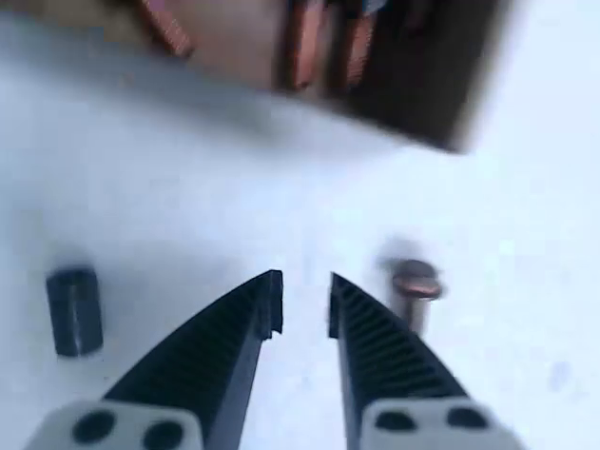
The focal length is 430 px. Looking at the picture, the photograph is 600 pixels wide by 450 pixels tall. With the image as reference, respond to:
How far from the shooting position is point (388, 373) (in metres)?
0.091

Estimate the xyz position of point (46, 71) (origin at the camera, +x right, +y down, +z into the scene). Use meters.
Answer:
(-0.094, -0.057, 0.161)

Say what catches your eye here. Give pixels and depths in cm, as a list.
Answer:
- black sleeve (73, 309): 16.7 cm
- bolt (416, 287): 16.0 cm
- white table (186, 205): 17.0 cm

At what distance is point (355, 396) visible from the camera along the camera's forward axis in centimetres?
8.5

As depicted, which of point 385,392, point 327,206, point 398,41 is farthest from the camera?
point 327,206

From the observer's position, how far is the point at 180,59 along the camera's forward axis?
156 mm

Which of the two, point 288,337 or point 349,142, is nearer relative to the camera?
point 349,142

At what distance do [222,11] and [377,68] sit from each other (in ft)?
0.188

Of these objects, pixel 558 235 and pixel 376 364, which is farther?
pixel 558 235

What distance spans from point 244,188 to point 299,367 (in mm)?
80

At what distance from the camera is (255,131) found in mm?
161

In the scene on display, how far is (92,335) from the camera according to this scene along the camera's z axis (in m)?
0.174

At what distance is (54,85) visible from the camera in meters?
0.162

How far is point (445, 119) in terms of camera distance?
110 millimetres

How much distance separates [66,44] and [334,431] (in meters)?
0.190

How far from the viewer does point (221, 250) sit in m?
0.173

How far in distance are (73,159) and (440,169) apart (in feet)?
0.461

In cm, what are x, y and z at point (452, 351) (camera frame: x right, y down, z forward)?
(6.3, 5.3, 17.8)
